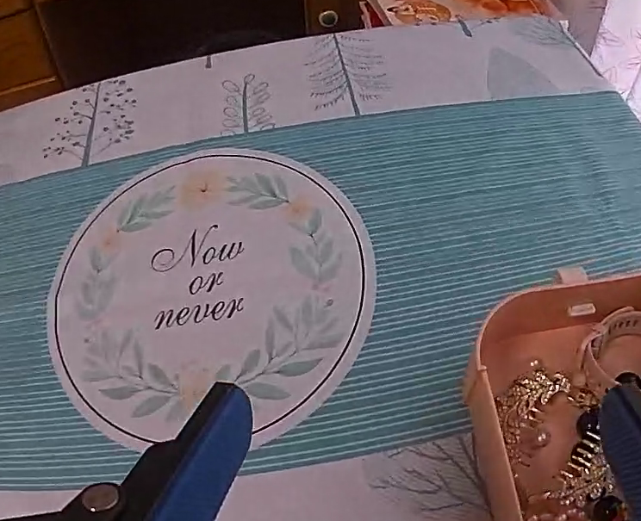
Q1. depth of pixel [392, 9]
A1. 23.9in

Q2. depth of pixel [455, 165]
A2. 12.9in

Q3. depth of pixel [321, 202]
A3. 12.6in

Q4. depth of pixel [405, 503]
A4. 8.7in

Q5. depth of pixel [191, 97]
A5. 15.3in

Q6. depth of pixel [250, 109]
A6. 14.7in

